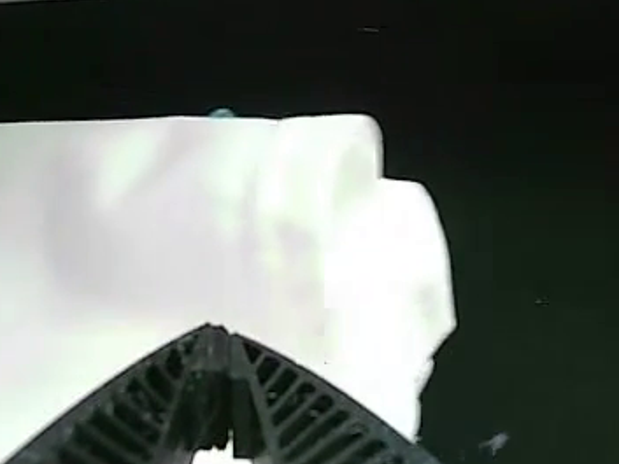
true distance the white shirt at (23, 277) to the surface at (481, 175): 169 mm
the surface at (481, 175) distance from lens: 305 mm
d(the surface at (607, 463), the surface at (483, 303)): 63 mm
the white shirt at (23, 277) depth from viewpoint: 251 mm
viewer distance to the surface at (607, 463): 265 mm
